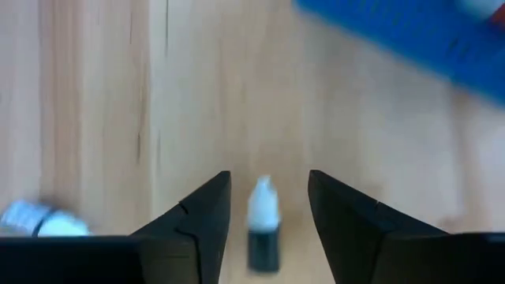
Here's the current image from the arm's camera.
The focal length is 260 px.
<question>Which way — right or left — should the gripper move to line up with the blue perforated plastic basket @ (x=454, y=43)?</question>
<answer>Right</answer>
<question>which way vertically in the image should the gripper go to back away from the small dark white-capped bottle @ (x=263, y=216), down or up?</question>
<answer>Up</answer>
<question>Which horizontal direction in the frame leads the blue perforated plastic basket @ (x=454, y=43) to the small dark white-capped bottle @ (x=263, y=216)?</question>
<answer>Left</answer>
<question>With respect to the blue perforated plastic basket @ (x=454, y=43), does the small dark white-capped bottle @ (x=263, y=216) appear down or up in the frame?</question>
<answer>Down</answer>
